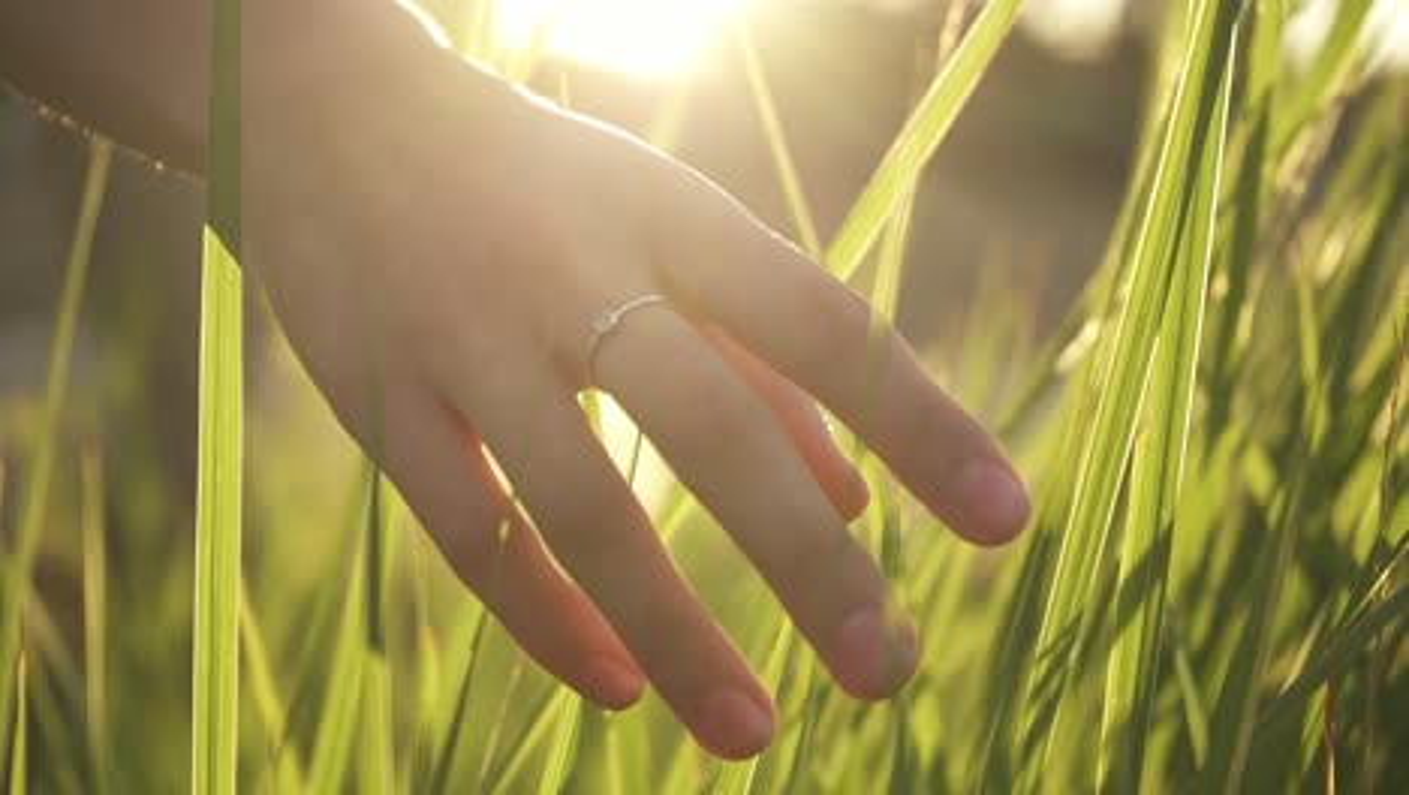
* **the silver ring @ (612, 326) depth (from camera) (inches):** 21.4
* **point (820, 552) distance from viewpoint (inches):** 20.8
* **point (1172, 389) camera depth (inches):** 21.3
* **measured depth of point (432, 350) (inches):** 22.0
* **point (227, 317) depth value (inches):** 20.1
